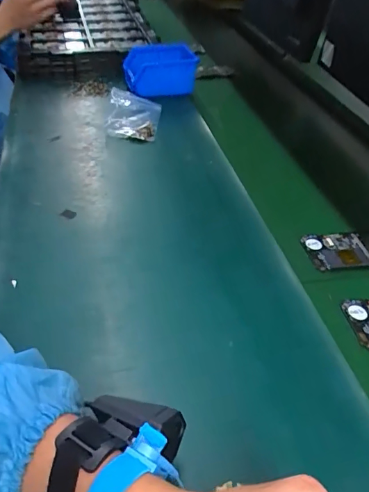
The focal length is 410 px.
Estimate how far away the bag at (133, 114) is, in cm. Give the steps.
Edges: (109, 101), (161, 112)
Actual size ≈ 9.5 cm
Size in pixels = √((161 − 109)² + (112 − 101)²) = 53 px
Depth = focal length × actual size / size in pixels = 410 × 9.5 / 53 = 73.5 cm
